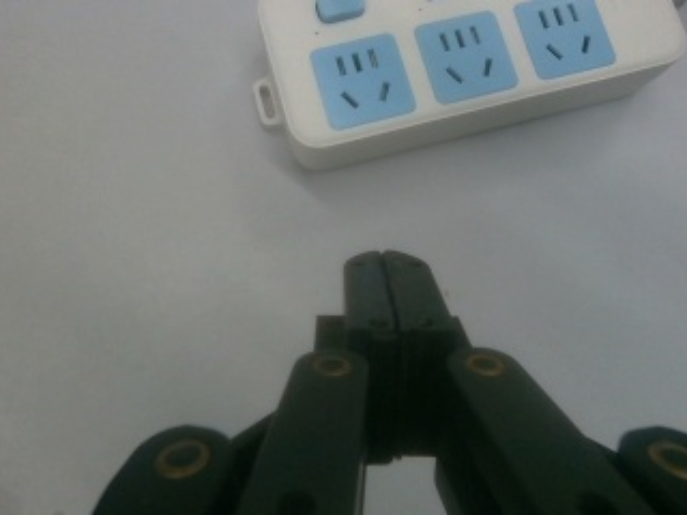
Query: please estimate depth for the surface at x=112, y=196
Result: 19.7 cm
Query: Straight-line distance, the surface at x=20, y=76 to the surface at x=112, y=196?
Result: 7.0 cm
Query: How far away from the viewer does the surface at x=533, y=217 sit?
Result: 20.5 cm
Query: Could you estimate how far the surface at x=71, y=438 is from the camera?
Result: 18.1 cm
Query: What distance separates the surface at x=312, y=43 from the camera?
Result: 18.1 cm
